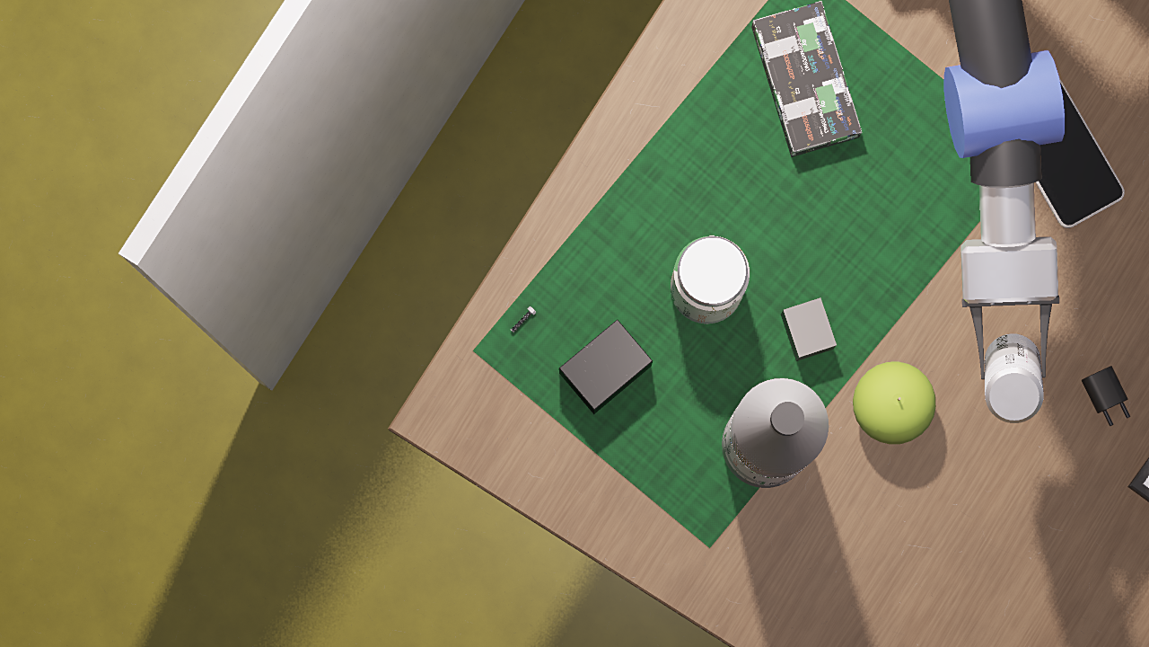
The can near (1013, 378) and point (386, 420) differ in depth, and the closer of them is the can near (1013, 378).
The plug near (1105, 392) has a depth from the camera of 291 cm.
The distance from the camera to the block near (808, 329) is 290 cm.
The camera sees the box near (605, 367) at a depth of 288 cm.
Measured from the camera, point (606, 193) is 295 cm away.
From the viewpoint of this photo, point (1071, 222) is 294 cm away.
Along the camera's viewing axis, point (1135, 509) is 292 cm out.
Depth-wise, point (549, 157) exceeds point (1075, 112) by 81 cm.
